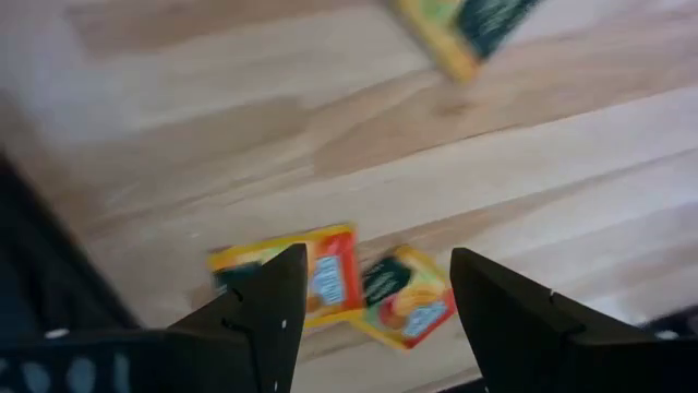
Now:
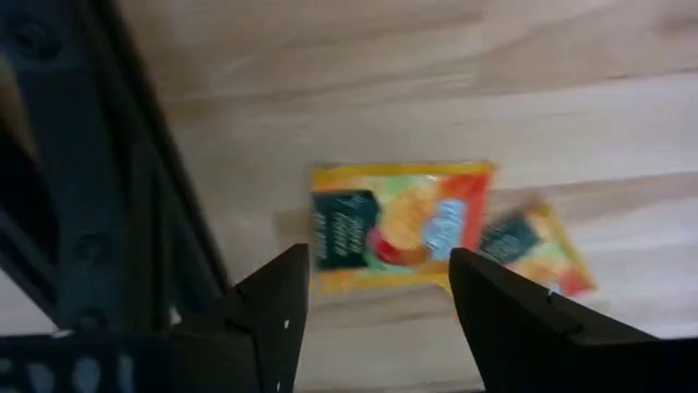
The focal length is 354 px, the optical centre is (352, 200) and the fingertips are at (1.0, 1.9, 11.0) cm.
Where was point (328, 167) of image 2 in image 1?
[221, 250]
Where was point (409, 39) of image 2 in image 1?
[254, 152]
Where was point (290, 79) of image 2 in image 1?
[171, 192]
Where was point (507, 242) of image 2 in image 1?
[387, 278]
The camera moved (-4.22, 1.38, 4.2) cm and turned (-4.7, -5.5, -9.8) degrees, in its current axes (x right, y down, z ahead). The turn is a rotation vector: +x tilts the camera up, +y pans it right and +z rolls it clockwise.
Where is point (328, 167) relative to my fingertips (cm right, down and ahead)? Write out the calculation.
Match in image 1: (221, 250)
Lens distortion: small
Corrected for the turn = (221, 250) rotated by (4.7, 5.5, 9.8) degrees = (255, 200)
Parallax in x = 255 − 328 = -73 px
Pixels from centre = 255 − 352 = -97 px
Depth = (focal length × move right − pixels from centre × move ahead) / parallax = (354 × (-4.22) − (-97) × 4.2) / (-73) = (-1493.88 − (-407.4)) / (-73) = -1086.48 / (-73) = 14.9 cm
Right of the camera = (x − centre x) × depth / focal length = (328 − 352) × 14.9 / 354 = -1.0 cm
Down from the camera = (y − centre y) × depth / focal length = (167 − 200) × 14.9 / 354 = -1.4 cm
Offset = (right, down, depth) − fingertips = (-1.0, -1.4, 14.9) − (1.0, 1.9, 11.0) = (-2.0, -3.3, 3.9) cm
Between the fingers? no
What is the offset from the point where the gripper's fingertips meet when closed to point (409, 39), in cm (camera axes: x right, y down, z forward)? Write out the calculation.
Match in image 1: (254, 152)
Lens distortion: small
Corrected for the turn = (254, 152) rotated by (4.7, 5.5, 9.8) degrees = (300, 110)
Parallax in x = 300 − 409 = -109 px
Pixels from centre = 300 − 352 = -52 px
Depth = (focal length × move right − pixels from centre × move ahead) / parallax = (354 × (-4.22) − (-52) × 4.2) / (-109) = (-1493.88 − (-218.4)) / (-109) = -1275.48 / (-109) = 11.7 cm
Right of the camera = (x − centre x) × depth / focal length = (409 − 352) × 11.7 / 354 = 1.9 cm
Down from the camera = (y − centre y) × depth / focal length = (39 − 200) × 11.7 / 354 = -5.3 cm
Offset = (right, down, depth) − fingertips = (1.9, -5.3, 11.7) − (1.0, 1.9, 11.0) = (0.9, -7.2, 0.7) cm
Between the fingers? no
